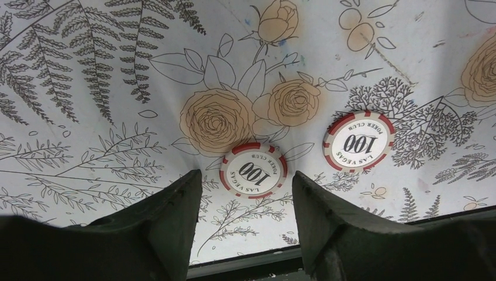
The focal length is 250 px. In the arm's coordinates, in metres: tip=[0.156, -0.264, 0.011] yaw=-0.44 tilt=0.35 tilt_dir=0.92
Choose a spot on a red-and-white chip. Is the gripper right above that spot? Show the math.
Red-and-white chip: at (254, 167)
Where the gripper would land: (245, 171)
Error right in the image ≈ 0.005 m
Error up in the image ≈ 0.003 m
Image right, in the arm's axes = (cos(yaw), sin(yaw)) = (cos(-0.44), sin(-0.44)) = (0.905, -0.426)
Image up, in the arm's axes = (-sin(yaw), cos(yaw)) = (0.426, 0.905)
Move = error right × image right + error up × image up = 0.005 × (0.905, -0.426) + 0.003 × (0.426, 0.905) = (0.006, 0.001) m
New position = tip + move = (0.156, -0.264) + (0.006, 0.001) = (0.162, -0.263) m
Distance to move = √(0.006² + 0.001²) = 0.006 m
Lined up (within 0.02 m)? 0.006 < 0.02, so yes
